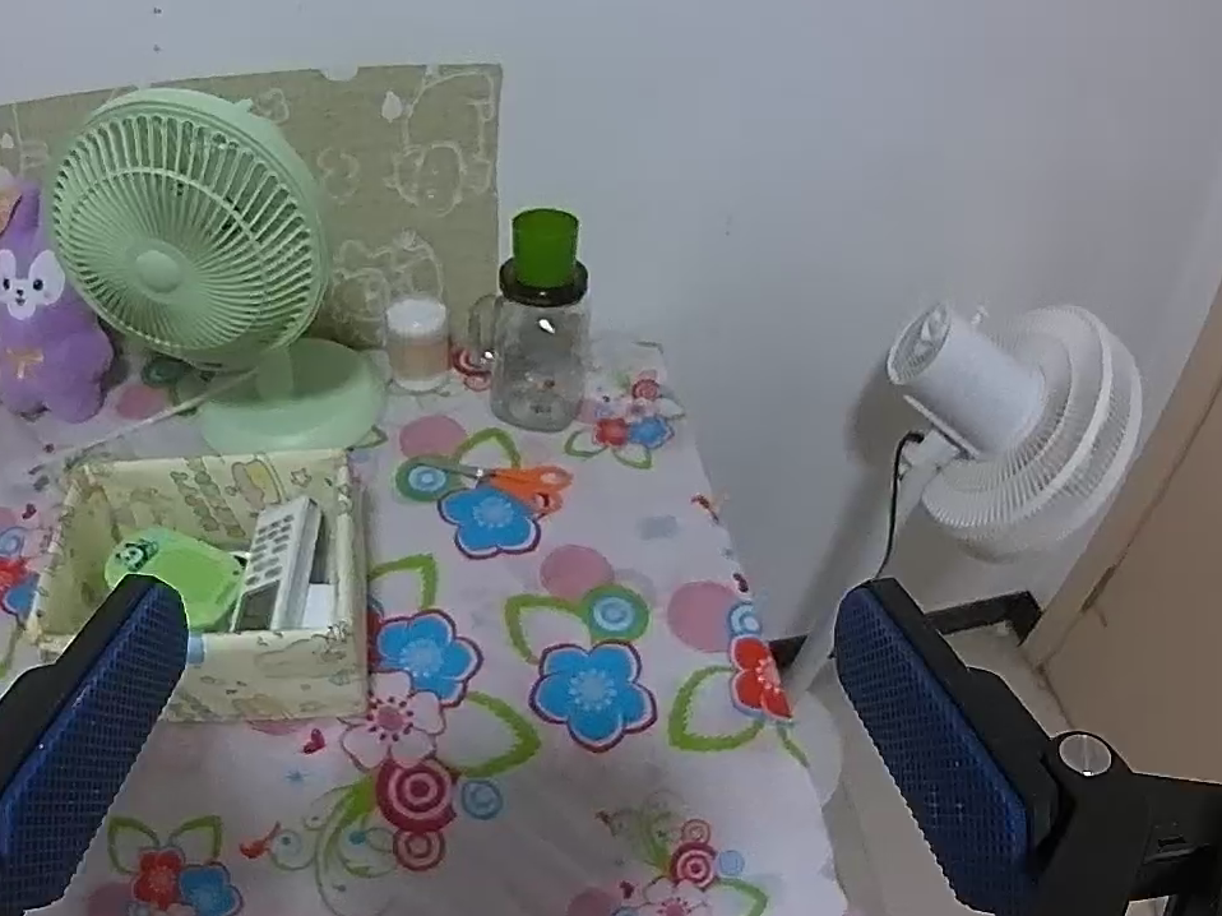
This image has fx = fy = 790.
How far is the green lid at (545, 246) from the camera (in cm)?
63.2
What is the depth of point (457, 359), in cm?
78.9
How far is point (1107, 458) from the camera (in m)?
0.590
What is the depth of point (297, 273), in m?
0.518
